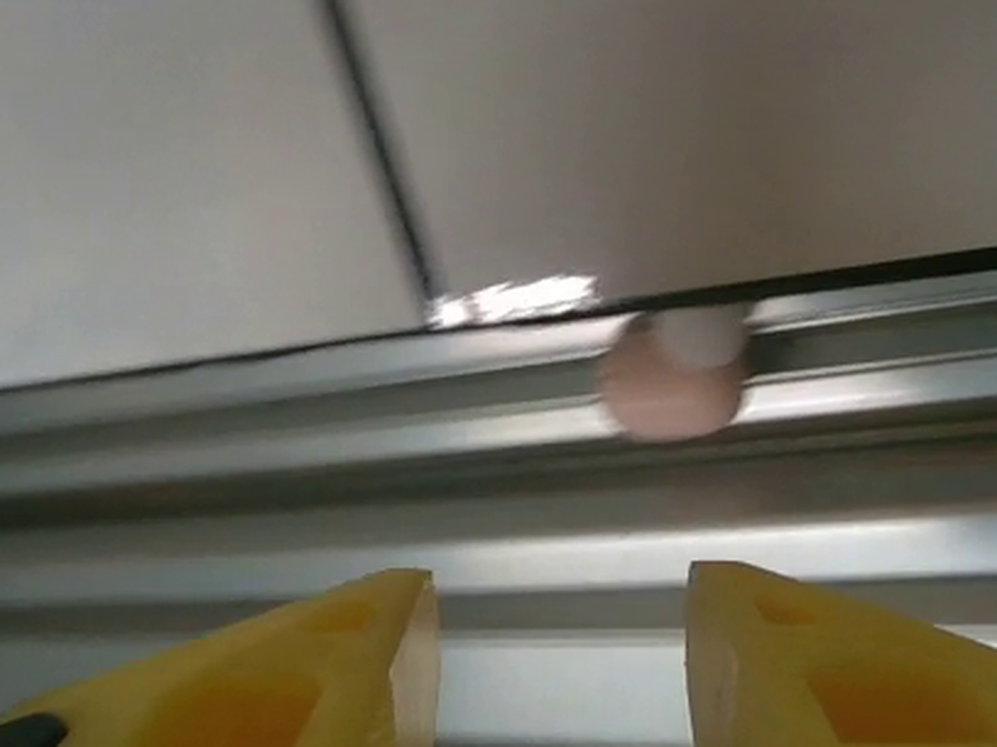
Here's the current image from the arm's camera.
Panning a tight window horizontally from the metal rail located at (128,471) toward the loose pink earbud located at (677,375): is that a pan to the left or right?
right

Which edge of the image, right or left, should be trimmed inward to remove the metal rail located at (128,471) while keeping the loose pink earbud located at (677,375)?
left

